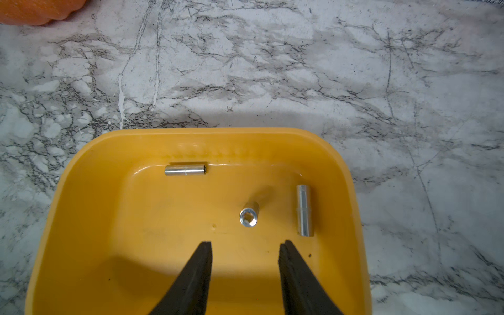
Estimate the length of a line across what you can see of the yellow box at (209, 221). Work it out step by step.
True size ≈ 24.2 cm
Opposite edges: (47, 221), (360, 221)
Size in the image = 360 − 47 = 313 px
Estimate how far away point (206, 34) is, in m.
0.272
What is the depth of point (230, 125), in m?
0.230
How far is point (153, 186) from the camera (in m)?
0.207
